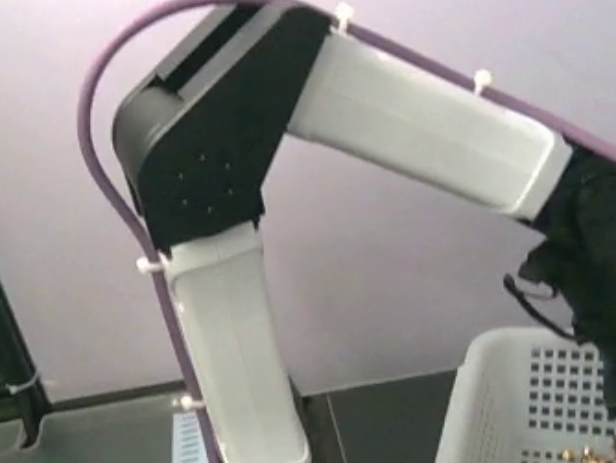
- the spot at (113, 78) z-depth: 66.0 centimetres
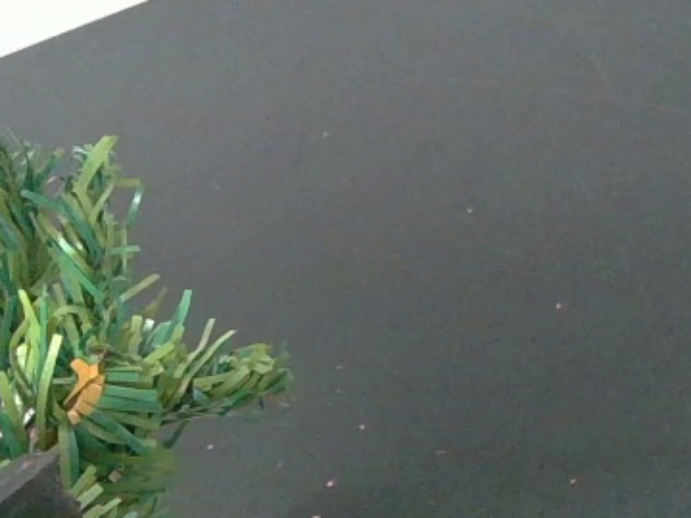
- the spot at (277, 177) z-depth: 49.2 centimetres
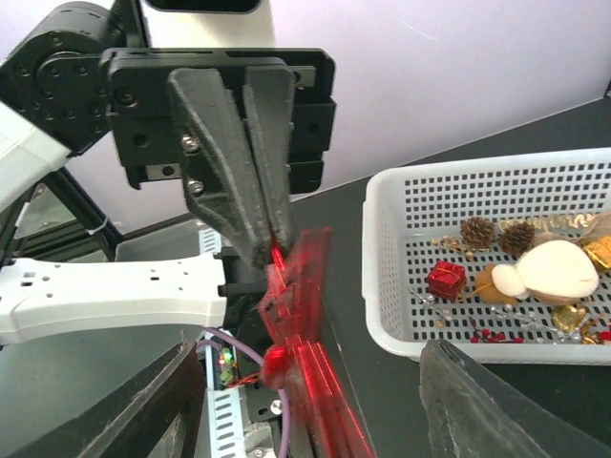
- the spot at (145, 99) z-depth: 14.7 centimetres
